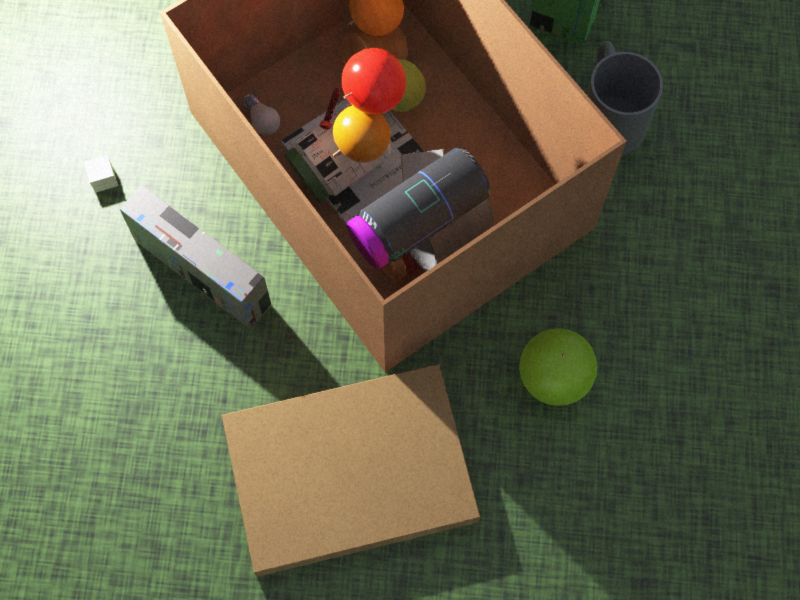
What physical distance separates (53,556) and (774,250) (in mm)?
873

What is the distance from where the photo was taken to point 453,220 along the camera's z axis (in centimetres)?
133.7

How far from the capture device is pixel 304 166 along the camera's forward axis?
1445 millimetres

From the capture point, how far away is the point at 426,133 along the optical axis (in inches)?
61.04

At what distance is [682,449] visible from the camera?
1422 millimetres

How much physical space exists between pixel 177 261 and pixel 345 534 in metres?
0.352

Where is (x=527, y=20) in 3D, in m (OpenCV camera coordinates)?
(0.157, -0.345, 1.608)

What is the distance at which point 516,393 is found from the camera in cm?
144.4

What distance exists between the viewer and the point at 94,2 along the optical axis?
1.615m

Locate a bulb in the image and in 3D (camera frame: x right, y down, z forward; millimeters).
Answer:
(262, 116), at (-160, -214, 1520)

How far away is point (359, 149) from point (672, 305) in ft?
1.315

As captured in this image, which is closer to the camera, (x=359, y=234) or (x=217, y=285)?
(x=359, y=234)

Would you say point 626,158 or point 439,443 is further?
point 626,158

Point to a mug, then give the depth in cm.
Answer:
(625, 92), 155.2 cm

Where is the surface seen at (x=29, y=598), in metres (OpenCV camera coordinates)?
(-0.388, 0.313, 1.365)

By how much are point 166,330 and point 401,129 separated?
36.2 cm

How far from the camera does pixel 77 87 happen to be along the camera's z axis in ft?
5.163

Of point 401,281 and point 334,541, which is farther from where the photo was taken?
point 401,281

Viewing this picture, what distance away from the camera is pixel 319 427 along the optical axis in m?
1.399
